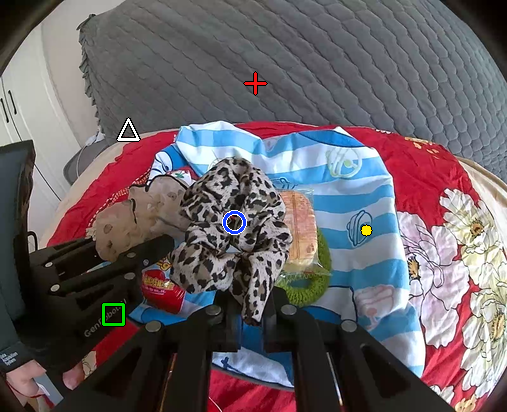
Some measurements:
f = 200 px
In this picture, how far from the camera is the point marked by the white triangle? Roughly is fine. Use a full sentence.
The point marked by the white triangle has a depth from the camera of 540 mm.
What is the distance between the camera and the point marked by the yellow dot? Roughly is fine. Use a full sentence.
The picture puts the point marked by the yellow dot at a depth of 156 mm.
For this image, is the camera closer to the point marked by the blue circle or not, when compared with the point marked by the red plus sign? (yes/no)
Yes
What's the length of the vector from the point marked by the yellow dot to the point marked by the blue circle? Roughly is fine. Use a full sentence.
The actual distance between the point marked by the yellow dot and the point marked by the blue circle is close to 124 mm.
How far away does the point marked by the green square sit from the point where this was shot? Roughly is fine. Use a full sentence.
In camera coordinates, the point marked by the green square has a depth of 73 mm.
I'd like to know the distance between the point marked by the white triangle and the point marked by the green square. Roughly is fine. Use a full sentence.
The point marked by the white triangle and the point marked by the green square are 699 mm apart.
